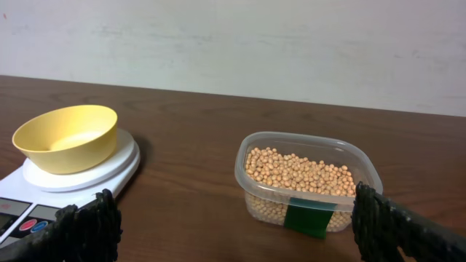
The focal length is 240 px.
Prompt: Which object is farther from the gripper's fingertips in 3D space, the scale at (x=38, y=192) or the green label?
A) the green label B) the scale
Response: B) the scale

Prompt: Horizontally in the photo, is the path from the bowl at (x=65, y=139) to the green label to the right or to the left?
A) left B) right
Response: B) right

Prompt: If the robot picked up the bowl at (x=65, y=139) and carried it over to the green label, would it move up or down in the image?
A) up B) down
Response: B) down

